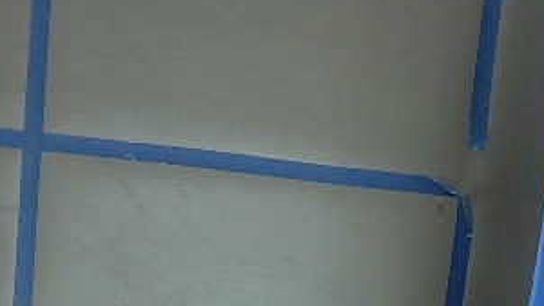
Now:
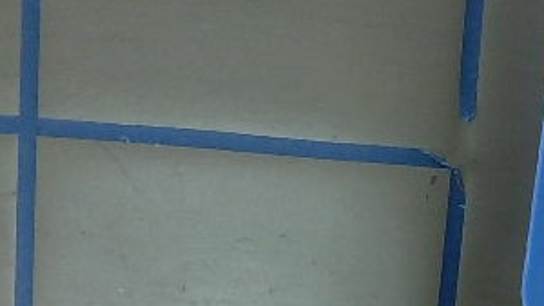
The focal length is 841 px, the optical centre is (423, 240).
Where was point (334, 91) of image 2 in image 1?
[344, 116]
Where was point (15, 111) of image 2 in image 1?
[19, 125]
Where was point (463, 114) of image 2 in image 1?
[473, 144]
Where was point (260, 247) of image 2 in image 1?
[263, 270]
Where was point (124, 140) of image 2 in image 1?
[130, 158]
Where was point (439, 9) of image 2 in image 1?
[453, 38]
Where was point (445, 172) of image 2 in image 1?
[453, 201]
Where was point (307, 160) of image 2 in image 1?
[314, 184]
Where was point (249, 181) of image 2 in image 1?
[255, 204]
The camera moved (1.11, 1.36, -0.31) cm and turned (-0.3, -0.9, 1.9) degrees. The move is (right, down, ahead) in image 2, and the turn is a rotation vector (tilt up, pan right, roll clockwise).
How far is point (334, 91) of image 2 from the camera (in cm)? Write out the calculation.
Same point in image 1: (344, 116)
Lens distortion: small
Without the rotation = (344, 116) rotated by (0.3, 0.9, -1.9) degrees = (353, 114)
Disparity in y = 114 - 91 = 23 px
Pixels from centre = 114 - 240 = -126 px
Depth = (focal length * move down - pixels from centre * move ahead) / disparity = (841 * 1.36 - (-126) * (-0.31)) / 23 = (1143.76 - 39.06) / 23 = 1104.7 / 23 = 48.0 cm
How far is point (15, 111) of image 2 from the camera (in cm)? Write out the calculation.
Same point in image 1: (19, 125)
Lens distortion: small
Without the rotation = (19, 125) rotated by (0.3, 0.9, -1.9) degrees = (31, 135)
Disparity in y = 135 - 111 = 24 px
Pixels from centre = 135 - 240 = -105 px
Depth = (focal length * move down - pixels from centre * move ahead) / disparity = (841 * 1.36 - (-105) * (-0.31)) / 24 = (1143.76 - 32.55) / 24 = 1111.21 / 24 = 46.3 cm
